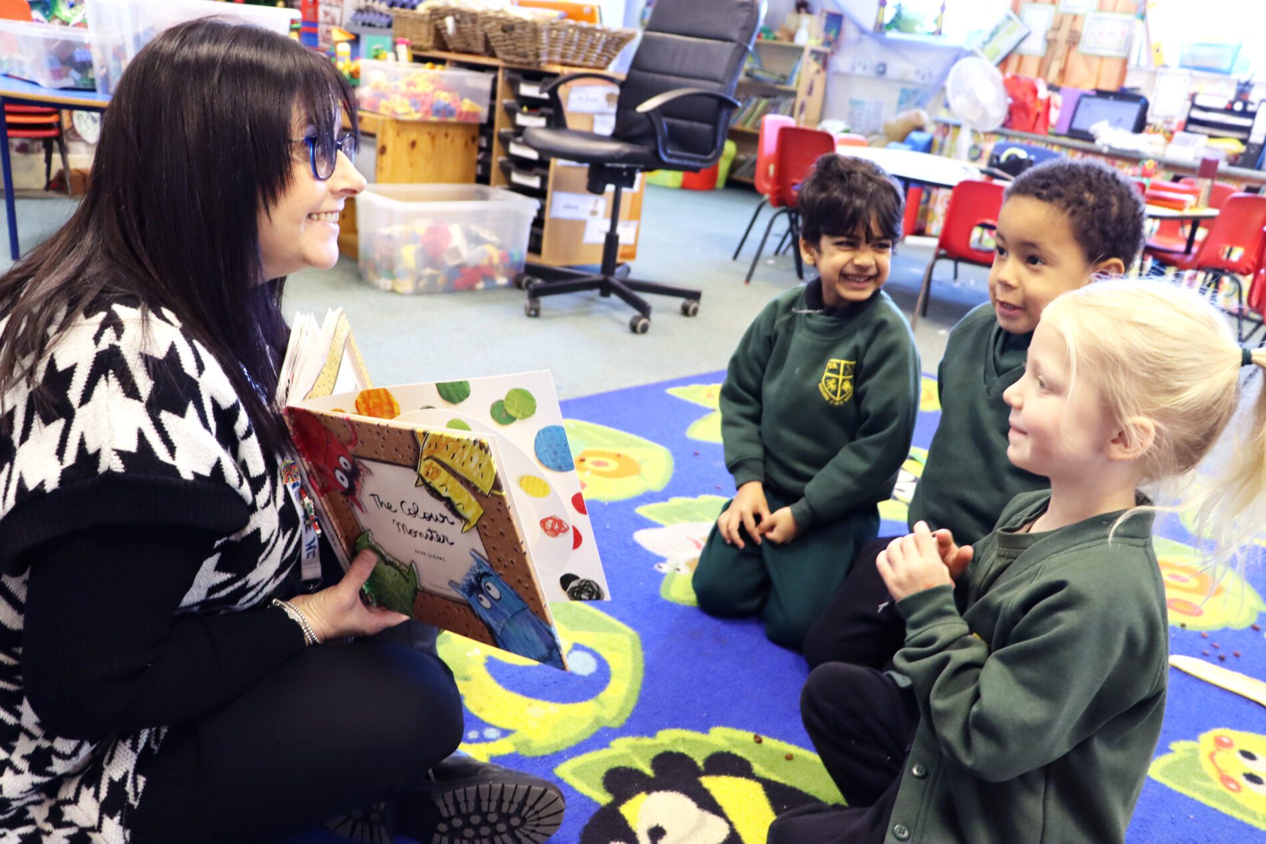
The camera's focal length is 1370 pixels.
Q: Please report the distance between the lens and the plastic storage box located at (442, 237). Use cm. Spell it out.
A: Four hundred forty-four centimetres
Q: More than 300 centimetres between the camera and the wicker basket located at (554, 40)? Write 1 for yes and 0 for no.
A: 1
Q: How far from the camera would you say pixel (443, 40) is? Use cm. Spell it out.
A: Four hundred ninety-two centimetres
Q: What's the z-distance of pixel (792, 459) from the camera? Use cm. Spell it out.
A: Two hundred sixty-nine centimetres
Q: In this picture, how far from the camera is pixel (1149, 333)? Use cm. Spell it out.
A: One hundred eighty-three centimetres
